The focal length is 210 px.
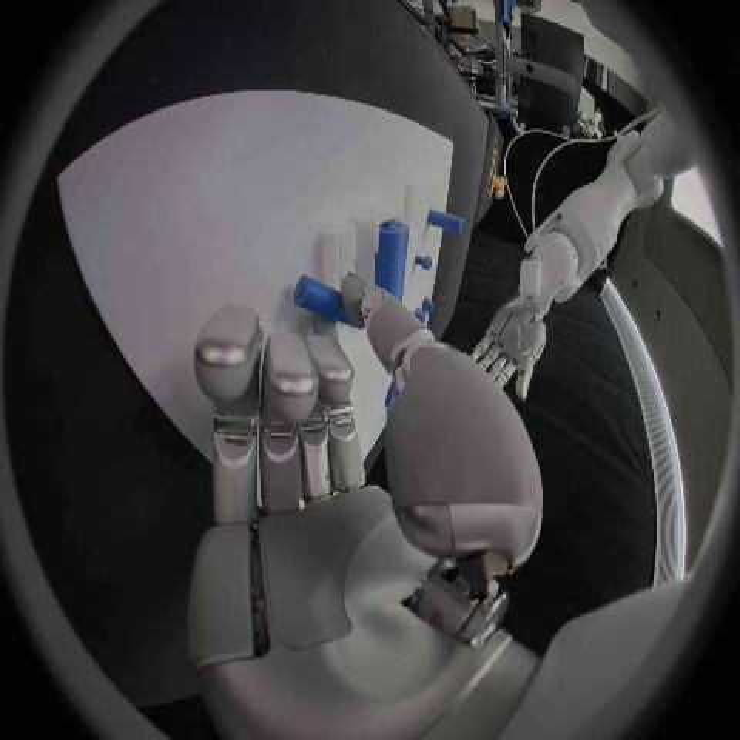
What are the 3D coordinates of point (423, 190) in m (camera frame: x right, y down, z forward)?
(0.068, -0.166, 0.199)

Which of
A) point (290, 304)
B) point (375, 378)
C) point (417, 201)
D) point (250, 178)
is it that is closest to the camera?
point (250, 178)

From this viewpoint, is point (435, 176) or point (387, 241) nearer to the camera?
point (387, 241)

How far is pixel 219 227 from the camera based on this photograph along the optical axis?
0.07m

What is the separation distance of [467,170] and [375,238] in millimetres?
374

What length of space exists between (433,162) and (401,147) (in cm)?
8.7

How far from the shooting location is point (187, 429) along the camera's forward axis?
84 mm

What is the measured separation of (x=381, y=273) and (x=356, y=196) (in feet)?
0.17

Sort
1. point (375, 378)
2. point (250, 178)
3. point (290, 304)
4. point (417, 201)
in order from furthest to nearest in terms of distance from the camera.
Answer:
point (375, 378)
point (417, 201)
point (290, 304)
point (250, 178)

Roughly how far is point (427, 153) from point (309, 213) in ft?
0.58

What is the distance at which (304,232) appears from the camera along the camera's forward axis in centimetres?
10.8

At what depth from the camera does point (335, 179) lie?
0.356ft

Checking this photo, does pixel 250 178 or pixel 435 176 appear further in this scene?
pixel 435 176

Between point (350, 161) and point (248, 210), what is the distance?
7.6 cm

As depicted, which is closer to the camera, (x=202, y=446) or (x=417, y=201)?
(x=202, y=446)

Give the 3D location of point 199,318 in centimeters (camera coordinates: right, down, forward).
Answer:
(-7.6, -1.9, 7.6)

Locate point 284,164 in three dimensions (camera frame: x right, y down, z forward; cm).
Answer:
(-4.1, -8.3, 8.0)

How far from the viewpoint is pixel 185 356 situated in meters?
0.07

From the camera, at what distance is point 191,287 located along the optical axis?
0.07m

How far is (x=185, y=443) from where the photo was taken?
0.282 ft

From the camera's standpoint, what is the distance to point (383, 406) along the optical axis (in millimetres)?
349

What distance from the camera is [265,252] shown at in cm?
9.3

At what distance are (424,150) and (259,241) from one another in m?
0.20
